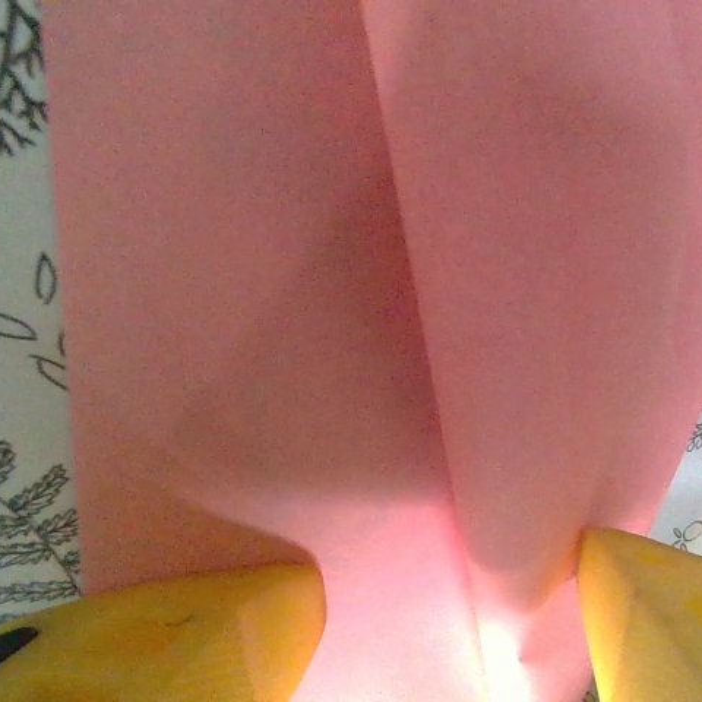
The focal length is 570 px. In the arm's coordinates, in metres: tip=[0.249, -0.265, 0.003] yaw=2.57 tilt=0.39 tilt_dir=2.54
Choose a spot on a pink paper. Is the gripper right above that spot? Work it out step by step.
Pink paper: pixel (600, 160)
Spot straight below the gripper: (431, 558)
Error right in the picture ≈ 0.024 m
Error up in the picture ≈ 0.061 m
Picture right, in the arm's axes = (cos(yaw), sin(yaw)) = (cos(2.57), sin(2.57)) = (-0.841, 0.541)
Picture up, in the arm's axes = (-sin(yaw), cos(yaw)) = (-0.541, -0.841)
Move = error right × picture right + error up × picture up = 0.024 × (-0.841, 0.541) + 0.061 × (-0.541, -0.841) = (-0.053, -0.038) m
Target = tip + move = (0.249, -0.265) + (-0.053, -0.038) = (0.196, -0.303) m
Length of the move = √((-0.053)² + (-0.038)²) = 0.065 m
Lined up (within 0.02 m)? 0.065 ≥ 0.02, so no
